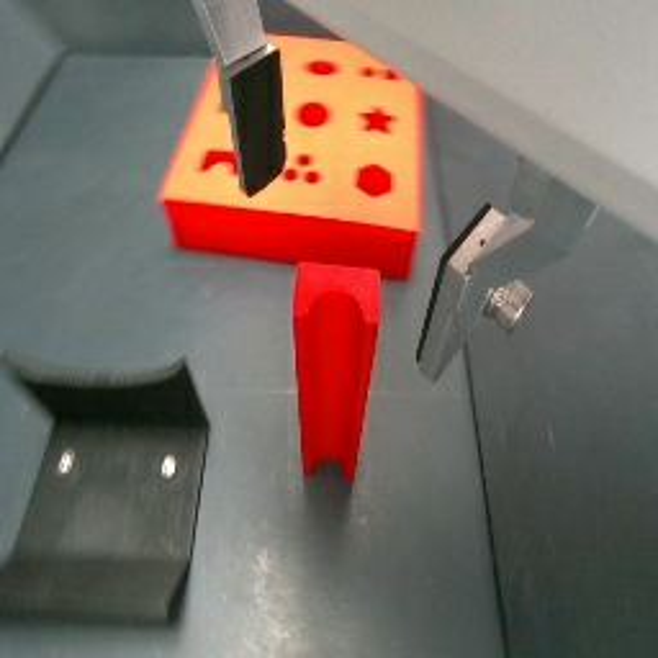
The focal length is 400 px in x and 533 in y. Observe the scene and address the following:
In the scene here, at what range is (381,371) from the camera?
0.34 meters

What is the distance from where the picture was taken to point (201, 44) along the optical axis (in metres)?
0.54

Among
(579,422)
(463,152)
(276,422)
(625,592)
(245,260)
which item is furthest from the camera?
(463,152)

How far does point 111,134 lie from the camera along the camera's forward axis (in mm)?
474

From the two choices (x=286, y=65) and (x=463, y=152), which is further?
(x=286, y=65)

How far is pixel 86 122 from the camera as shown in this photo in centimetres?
48.4

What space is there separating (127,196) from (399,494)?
357 millimetres

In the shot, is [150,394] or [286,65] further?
[286,65]

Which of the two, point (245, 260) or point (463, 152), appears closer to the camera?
point (245, 260)

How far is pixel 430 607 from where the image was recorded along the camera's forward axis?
25.8cm

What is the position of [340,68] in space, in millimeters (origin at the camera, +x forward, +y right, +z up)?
(446, 22, 219)

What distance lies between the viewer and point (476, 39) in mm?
68

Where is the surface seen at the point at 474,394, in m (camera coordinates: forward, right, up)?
(0.317, 0.121, -0.039)

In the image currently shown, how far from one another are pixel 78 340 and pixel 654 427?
0.42m

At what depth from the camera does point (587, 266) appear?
27.7cm

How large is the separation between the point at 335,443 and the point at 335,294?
4.95 inches

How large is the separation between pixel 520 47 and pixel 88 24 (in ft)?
2.10

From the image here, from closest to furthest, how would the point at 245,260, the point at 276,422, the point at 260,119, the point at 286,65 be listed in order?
the point at 260,119 < the point at 276,422 < the point at 245,260 < the point at 286,65

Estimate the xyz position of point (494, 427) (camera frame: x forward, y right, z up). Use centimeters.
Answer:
(29.4, 12.8, -5.5)

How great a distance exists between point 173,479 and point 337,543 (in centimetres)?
12.2

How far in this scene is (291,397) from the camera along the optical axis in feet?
1.06

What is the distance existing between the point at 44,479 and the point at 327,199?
10.72 inches

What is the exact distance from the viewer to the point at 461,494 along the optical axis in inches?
11.42
